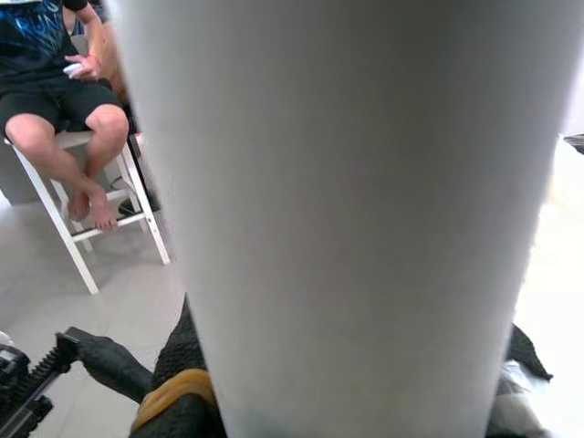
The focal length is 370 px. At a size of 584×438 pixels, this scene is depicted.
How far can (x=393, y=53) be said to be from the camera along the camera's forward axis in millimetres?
36

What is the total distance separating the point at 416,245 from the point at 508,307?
24 mm

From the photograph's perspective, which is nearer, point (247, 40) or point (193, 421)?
point (247, 40)

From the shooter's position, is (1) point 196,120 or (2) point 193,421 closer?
(1) point 196,120

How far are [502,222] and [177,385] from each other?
0.187 feet

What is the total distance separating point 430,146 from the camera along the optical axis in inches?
1.56

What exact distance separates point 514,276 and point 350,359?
0.087 feet

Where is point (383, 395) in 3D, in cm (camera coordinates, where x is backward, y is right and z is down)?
(-5.6, 1.4, 2.7)

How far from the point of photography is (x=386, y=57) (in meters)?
0.036

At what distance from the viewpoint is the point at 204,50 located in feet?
0.130

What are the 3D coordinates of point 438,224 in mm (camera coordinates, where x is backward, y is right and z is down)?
(-44, 18, 1)

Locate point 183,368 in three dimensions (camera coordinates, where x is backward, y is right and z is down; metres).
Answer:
(-0.067, -0.019, 0.028)

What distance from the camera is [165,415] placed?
63mm

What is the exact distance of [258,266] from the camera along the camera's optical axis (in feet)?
0.159

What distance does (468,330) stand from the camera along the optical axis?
0.054 meters

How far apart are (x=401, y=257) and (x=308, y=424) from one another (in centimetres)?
3.6

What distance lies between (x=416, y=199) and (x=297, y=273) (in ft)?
0.056

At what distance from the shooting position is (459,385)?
5.9 centimetres

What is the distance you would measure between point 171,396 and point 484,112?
0.208 ft

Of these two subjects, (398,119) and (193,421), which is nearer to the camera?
(398,119)

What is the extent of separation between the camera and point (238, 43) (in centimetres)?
3.8
